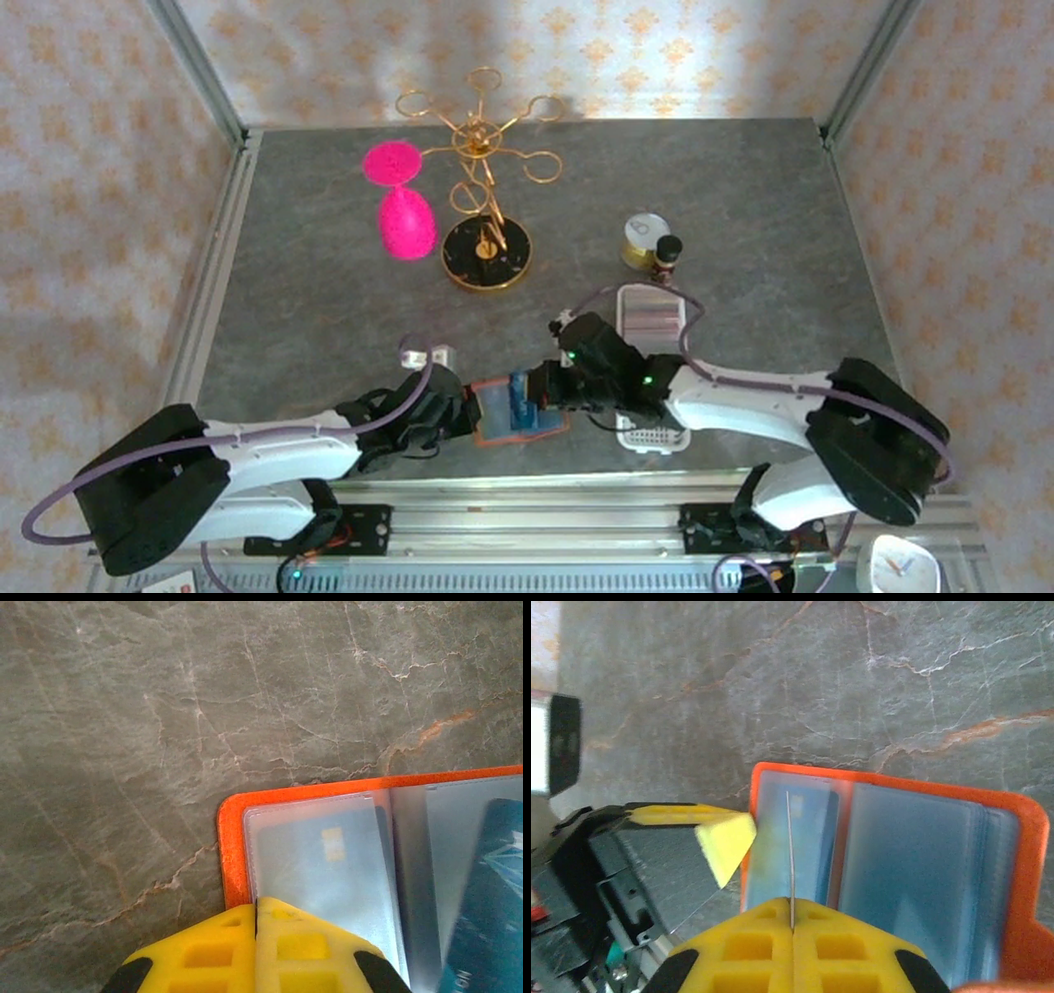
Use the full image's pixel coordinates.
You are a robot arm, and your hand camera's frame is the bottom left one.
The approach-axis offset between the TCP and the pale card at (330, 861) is 19 millimeters.
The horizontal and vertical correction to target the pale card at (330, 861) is 23 millimeters right and 5 millimeters up.
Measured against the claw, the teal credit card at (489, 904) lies right.
